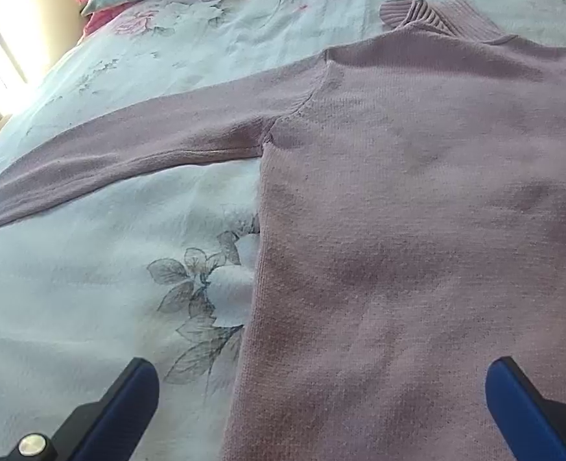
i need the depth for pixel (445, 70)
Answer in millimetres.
I'd estimate 408 millimetres.
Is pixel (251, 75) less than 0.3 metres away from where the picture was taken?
no
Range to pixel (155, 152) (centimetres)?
Pixel (155, 152) sits about 39.4 centimetres away.
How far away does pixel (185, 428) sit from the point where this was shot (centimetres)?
Roughly 23.6 centimetres from the viewpoint.
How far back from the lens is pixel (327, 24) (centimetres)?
About 53.0 centimetres from the camera.
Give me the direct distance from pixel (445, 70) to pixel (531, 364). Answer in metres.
Estimated: 0.340 metres.
